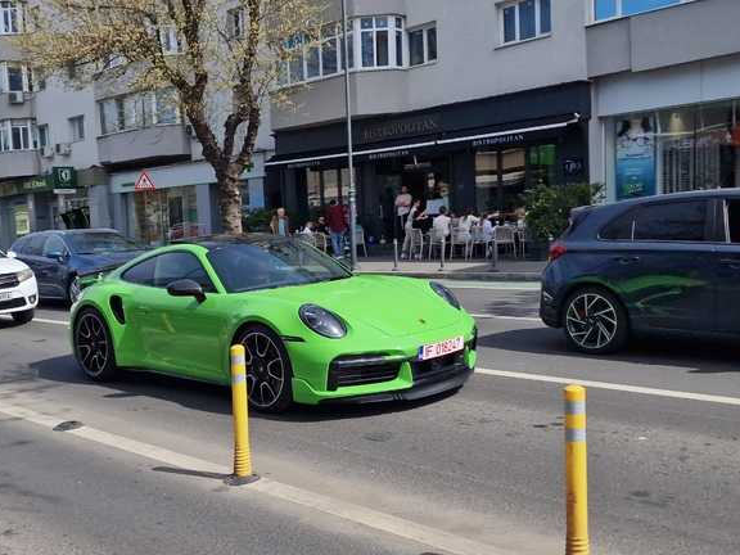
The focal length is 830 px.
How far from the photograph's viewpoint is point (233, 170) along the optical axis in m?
22.2

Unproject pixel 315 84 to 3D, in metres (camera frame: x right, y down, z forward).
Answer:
(-1.75, -6.18, 26.49)

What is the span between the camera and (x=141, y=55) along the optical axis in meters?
20.0

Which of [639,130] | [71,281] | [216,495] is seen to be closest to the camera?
[216,495]

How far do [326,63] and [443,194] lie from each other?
5.71 meters

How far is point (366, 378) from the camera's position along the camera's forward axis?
6313 mm

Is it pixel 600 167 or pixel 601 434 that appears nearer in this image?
pixel 601 434

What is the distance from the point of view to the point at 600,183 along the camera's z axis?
2013cm

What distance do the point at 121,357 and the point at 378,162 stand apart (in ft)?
62.9

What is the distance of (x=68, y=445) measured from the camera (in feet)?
20.7

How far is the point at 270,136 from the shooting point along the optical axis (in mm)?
30031

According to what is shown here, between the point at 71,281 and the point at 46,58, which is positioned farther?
the point at 46,58

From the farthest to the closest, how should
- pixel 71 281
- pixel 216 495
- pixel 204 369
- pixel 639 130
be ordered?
pixel 639 130
pixel 71 281
pixel 204 369
pixel 216 495

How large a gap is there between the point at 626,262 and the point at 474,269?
11.4 metres

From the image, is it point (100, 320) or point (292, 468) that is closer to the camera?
point (292, 468)

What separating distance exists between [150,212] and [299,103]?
12646mm

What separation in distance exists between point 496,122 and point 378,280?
52.1 ft

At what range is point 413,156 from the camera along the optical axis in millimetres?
25036

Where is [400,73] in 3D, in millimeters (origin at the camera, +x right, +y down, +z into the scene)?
(913, -6166, 25125)

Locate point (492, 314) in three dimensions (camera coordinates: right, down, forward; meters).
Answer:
(1.83, 0.55, 12.39)

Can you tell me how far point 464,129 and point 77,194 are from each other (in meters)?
24.6

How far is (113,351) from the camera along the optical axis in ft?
26.9

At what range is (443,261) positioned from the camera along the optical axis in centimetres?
2093
